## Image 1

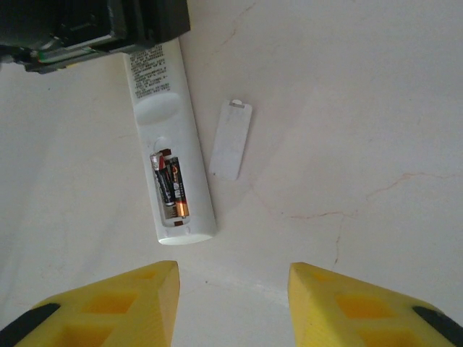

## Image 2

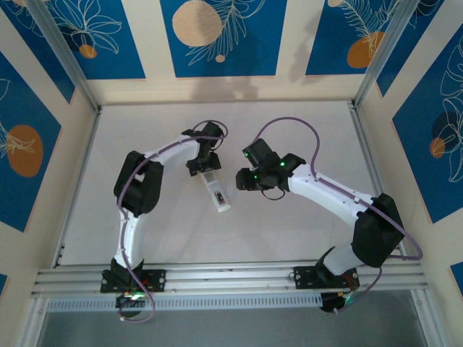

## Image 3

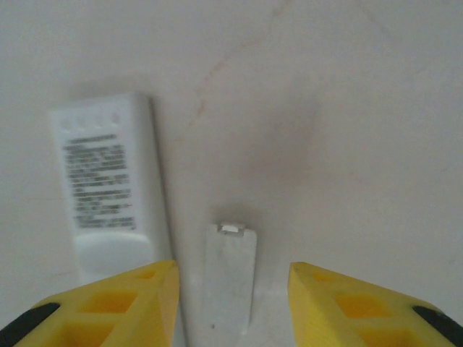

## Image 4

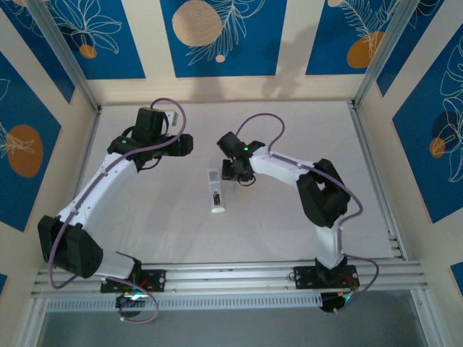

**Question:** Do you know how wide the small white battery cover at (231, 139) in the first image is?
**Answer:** Around 25 mm across.

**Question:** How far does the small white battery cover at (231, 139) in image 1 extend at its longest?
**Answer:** close to 62 mm

